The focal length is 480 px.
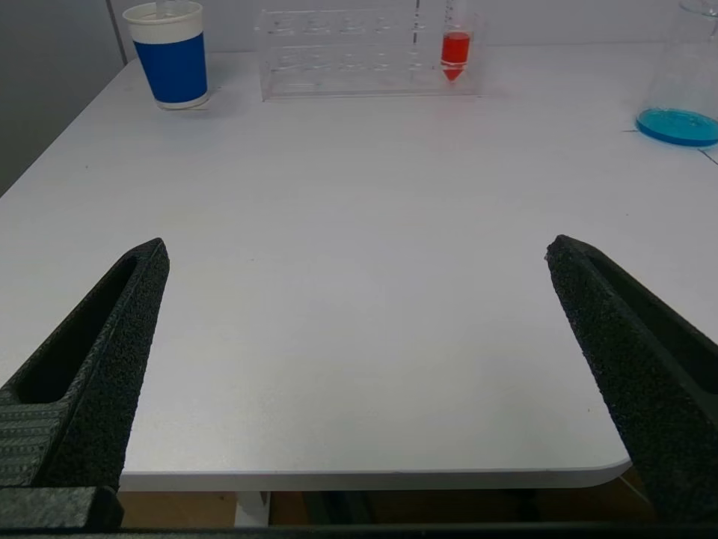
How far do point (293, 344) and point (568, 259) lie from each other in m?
0.187

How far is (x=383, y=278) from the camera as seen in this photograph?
317 millimetres

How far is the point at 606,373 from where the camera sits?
0.326 ft

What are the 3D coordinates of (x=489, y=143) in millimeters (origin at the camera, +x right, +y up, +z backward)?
(120, 117, -456)

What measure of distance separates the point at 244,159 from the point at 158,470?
29.0 cm

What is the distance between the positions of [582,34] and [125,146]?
0.614 metres

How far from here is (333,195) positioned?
390 millimetres

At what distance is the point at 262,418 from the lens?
9.44 inches

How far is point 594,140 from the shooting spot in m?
0.460

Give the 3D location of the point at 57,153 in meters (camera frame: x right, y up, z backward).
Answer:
(-0.291, 0.112, -0.444)

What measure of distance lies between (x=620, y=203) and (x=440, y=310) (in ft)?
0.615

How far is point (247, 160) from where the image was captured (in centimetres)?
43.3

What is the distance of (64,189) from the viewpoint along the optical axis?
0.396 m

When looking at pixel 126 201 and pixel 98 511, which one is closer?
pixel 98 511

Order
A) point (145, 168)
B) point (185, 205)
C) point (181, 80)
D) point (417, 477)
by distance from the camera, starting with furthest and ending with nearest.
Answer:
point (181, 80) > point (145, 168) > point (185, 205) > point (417, 477)

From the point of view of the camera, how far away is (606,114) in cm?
50.3

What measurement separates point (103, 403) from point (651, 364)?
95 millimetres

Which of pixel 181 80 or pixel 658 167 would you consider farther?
pixel 181 80

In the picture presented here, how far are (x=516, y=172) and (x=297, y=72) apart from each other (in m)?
0.276

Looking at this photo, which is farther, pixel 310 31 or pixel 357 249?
pixel 310 31

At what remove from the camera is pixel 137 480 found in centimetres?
21.8

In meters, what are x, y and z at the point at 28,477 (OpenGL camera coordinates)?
(-0.044, -0.028, -0.061)

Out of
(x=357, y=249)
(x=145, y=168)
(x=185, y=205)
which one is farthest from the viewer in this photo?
(x=145, y=168)
